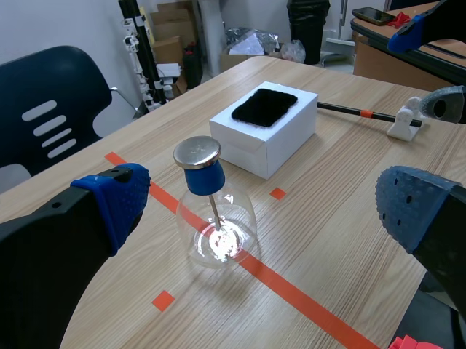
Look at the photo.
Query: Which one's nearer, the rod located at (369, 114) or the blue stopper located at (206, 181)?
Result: That's the blue stopper.
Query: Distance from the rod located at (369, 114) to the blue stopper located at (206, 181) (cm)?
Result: About 37.1 cm apart.
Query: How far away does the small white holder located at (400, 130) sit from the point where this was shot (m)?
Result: Depth: 0.478 m.
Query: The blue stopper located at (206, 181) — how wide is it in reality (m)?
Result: 0.038 m
